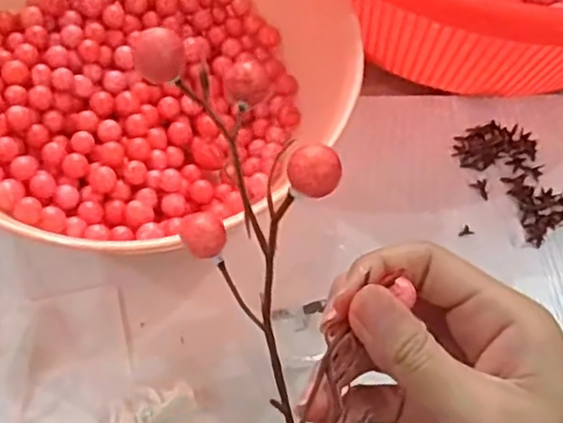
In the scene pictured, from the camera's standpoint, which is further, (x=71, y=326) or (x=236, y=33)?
(x=236, y=33)

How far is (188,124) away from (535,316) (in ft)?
0.803

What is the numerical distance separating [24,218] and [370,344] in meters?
0.193

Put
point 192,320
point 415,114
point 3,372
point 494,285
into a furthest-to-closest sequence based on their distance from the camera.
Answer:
1. point 415,114
2. point 192,320
3. point 3,372
4. point 494,285

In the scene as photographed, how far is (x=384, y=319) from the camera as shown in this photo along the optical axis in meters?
0.217

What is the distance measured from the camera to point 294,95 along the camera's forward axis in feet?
1.351

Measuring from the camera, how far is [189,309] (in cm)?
36.4

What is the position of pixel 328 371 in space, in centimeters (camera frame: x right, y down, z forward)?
(1.5, 5.3, 21.6)

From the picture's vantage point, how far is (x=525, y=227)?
409 mm

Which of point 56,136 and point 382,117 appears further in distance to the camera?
point 382,117

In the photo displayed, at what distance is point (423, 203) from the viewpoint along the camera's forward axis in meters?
0.414

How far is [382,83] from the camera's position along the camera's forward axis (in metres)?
0.456

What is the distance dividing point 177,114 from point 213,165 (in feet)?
0.136

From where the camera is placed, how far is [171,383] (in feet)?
1.138

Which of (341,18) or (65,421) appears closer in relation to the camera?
(65,421)

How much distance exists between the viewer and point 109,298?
1.174 ft

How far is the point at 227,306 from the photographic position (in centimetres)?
36.9

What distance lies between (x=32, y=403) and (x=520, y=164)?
32.5cm

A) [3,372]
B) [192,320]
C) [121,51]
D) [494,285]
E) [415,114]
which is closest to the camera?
[494,285]

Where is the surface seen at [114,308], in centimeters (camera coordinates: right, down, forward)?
(-9.3, 5.4, 35.6)

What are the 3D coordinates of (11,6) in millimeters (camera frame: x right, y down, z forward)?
(-170, -129, 395)

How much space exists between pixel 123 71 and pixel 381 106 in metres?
0.170

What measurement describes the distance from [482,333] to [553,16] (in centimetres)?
19.2
